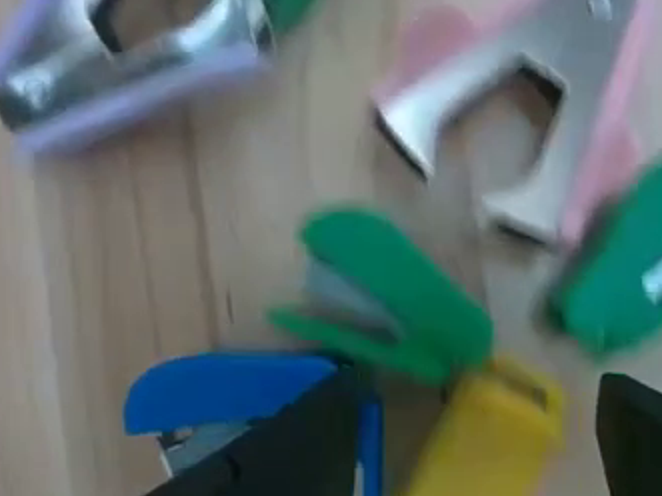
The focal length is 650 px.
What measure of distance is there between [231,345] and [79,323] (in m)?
0.031

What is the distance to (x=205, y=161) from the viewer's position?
0.136 m

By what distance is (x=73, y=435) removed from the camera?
0.444 ft

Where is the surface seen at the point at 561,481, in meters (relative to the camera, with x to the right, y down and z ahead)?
(0.044, 0.045, 0.118)

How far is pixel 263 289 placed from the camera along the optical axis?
0.131m

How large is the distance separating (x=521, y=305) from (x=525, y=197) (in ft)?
0.088

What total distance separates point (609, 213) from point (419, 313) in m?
0.038

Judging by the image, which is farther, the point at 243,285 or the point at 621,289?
the point at 243,285

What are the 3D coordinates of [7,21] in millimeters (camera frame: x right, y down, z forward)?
(-66, -46, 146)

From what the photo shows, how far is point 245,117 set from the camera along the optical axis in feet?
0.444

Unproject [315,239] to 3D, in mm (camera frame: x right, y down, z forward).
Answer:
(-2, -1, 116)

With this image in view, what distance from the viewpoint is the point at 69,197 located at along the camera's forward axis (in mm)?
140

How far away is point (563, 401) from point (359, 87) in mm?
73

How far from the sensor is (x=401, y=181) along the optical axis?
129 mm

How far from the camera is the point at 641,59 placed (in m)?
0.123

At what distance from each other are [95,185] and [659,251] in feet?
0.358

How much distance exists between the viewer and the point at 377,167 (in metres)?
0.130

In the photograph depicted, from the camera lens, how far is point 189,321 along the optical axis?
133mm

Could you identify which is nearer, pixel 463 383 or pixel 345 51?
pixel 463 383

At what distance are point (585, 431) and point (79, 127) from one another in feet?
0.361
